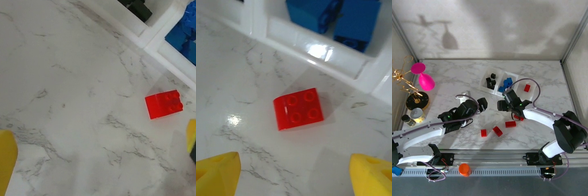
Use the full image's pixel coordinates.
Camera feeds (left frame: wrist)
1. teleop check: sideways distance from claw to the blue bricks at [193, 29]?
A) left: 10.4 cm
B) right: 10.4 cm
B
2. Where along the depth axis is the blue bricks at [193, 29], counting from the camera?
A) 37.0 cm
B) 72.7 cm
A
